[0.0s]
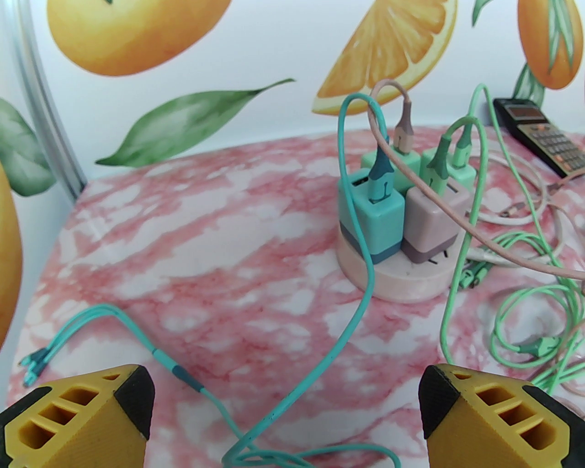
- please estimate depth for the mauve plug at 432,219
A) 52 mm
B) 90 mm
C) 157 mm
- C
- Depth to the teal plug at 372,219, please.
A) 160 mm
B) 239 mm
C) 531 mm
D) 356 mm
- A
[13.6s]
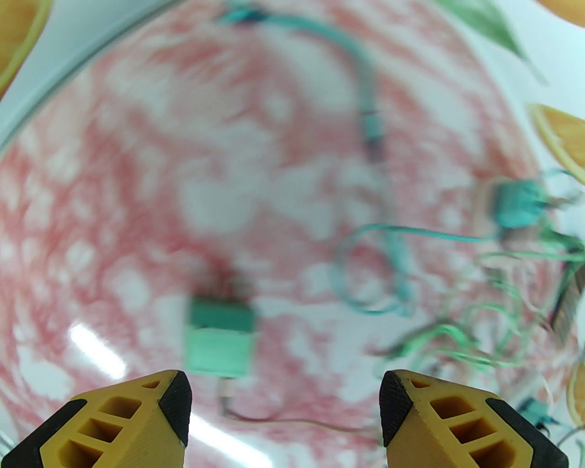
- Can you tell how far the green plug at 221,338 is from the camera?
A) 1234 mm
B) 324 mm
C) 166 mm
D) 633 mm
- C
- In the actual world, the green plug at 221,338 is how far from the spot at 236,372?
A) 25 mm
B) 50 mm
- A
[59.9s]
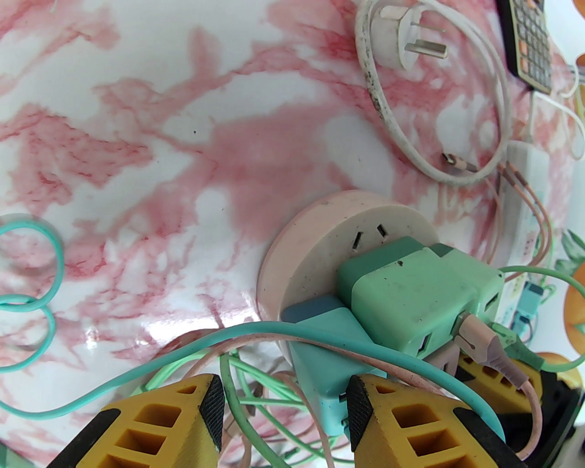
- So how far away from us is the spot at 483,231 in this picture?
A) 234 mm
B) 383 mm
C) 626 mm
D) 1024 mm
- A
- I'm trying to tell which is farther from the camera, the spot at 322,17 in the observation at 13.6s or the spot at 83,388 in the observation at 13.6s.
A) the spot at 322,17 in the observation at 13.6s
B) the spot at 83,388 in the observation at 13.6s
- A
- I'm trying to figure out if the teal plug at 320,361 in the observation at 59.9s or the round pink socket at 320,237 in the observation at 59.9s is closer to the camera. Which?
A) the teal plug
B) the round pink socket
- A
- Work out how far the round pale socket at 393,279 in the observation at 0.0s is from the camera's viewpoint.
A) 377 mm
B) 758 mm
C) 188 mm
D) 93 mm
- C
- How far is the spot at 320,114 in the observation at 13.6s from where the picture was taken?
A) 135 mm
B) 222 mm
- B
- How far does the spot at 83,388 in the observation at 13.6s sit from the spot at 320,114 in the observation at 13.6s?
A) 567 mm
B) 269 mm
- B
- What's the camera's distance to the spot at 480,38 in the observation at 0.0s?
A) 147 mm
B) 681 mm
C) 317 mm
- C
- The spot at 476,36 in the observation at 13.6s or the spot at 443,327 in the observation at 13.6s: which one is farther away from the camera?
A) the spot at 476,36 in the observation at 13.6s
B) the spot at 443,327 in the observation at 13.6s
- A
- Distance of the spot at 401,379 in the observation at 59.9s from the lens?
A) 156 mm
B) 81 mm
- B
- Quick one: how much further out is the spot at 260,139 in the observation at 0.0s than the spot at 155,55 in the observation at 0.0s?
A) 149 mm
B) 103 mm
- B
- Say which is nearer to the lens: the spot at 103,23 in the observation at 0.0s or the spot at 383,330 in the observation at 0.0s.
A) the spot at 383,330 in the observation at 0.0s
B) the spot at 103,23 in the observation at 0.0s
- A
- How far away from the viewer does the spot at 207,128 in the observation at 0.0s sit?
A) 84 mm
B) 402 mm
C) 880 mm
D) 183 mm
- B
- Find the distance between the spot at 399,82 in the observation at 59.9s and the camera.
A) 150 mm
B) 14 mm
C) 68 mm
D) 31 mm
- A
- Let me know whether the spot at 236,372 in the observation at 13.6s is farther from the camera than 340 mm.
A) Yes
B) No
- B
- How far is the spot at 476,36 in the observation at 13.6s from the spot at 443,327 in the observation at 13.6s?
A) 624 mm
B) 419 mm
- B
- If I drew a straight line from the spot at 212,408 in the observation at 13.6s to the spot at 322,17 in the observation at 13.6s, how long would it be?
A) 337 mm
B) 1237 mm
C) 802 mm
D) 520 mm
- A
